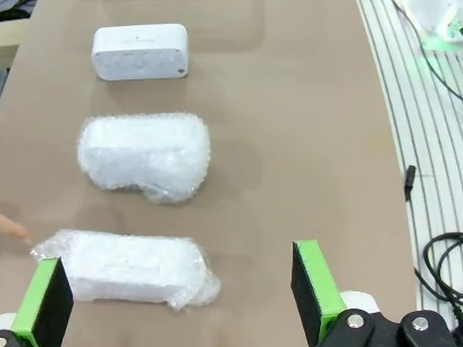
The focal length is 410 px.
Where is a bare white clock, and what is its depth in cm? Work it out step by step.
Position in the image: (139, 52)
Edge pixels: (92, 54), (187, 50)
Apparent size = √((187 − 92)² + (54 − 50)²) = 95 px
Physical size ≈ 13.3 cm
Distance = focal length × physical size ÷ apparent size = 410 × 13.3 ÷ 95 = 57.4 cm
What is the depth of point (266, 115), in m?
0.565
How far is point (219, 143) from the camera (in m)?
0.549
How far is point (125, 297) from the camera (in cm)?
42.8
